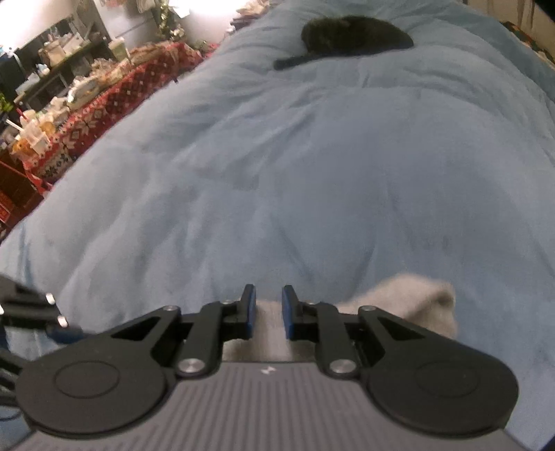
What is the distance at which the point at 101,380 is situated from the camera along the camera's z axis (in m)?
0.044

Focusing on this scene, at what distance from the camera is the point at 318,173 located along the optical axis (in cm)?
25.3

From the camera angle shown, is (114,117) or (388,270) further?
(114,117)

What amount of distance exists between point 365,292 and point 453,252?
0.078m

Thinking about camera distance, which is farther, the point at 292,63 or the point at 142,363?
the point at 292,63

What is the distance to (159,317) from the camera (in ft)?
0.263

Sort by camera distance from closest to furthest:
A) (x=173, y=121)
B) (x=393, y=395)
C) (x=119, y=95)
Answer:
1. (x=393, y=395)
2. (x=173, y=121)
3. (x=119, y=95)

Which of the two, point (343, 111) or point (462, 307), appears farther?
point (343, 111)

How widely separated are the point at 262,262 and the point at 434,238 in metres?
0.138

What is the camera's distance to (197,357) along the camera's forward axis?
60 mm

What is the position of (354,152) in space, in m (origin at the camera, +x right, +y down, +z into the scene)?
(0.087, -0.084, 0.260)

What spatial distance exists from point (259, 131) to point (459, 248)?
0.282 metres

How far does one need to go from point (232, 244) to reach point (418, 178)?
184mm

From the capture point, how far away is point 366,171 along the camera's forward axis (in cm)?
23.9

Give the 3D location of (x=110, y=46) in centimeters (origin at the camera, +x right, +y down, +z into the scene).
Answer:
(-85.5, -97.6, 89.9)

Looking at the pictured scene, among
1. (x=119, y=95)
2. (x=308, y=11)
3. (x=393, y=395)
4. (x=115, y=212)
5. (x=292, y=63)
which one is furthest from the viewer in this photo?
(x=119, y=95)

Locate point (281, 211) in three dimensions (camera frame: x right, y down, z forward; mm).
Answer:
(7, -18, 236)

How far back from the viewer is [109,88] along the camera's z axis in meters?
0.864

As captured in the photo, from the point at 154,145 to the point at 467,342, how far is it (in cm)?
45.5

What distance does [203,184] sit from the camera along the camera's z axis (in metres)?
0.292

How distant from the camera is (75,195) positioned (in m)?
0.338

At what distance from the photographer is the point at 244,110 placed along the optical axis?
40.1 cm

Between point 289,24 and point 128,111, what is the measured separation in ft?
2.620
